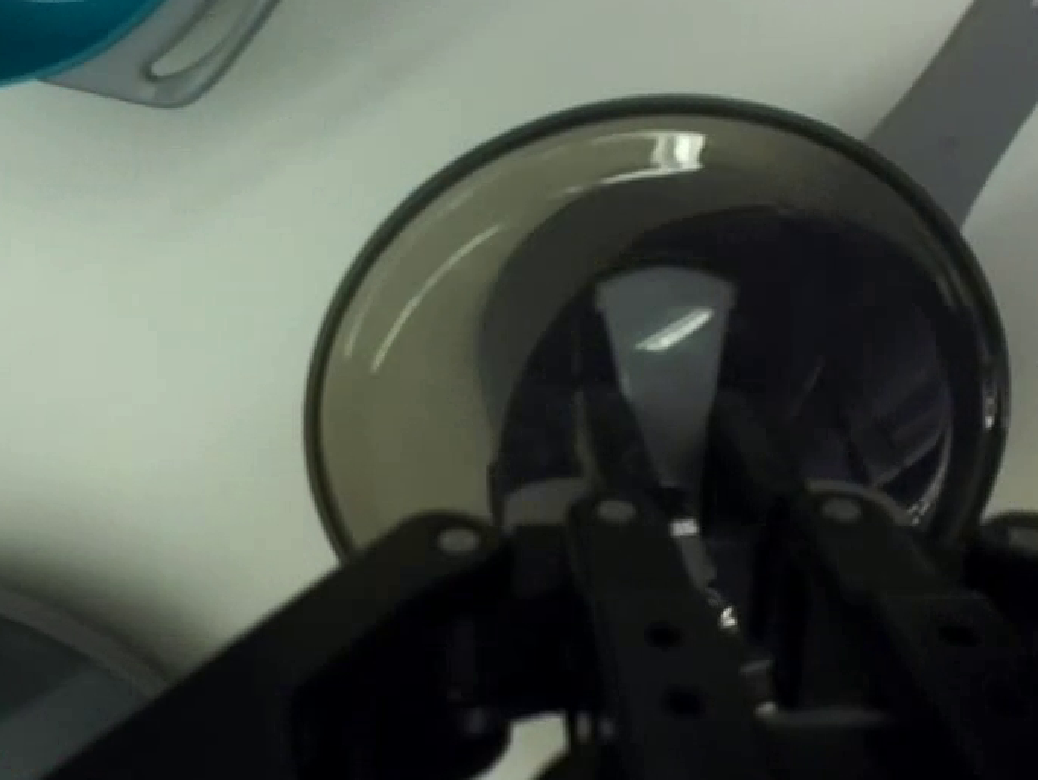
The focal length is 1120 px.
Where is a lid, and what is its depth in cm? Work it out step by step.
Pixel: (675, 252)
Edges: (323, 333), (989, 299)
Size in pixels = sqrt((989 - 323)^2 + (333 - 299)^2) = 667 px
Actual size ≈ 10.7 cm
Depth = focal length * actual size / size in pixels = 1120 * 10.7 / 667 = 18.0 cm
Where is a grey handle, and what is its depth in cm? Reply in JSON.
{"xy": [945, 133], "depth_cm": 24.1}
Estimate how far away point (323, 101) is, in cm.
30.3
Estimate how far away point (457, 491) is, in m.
0.191
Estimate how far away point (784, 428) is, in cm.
18.0
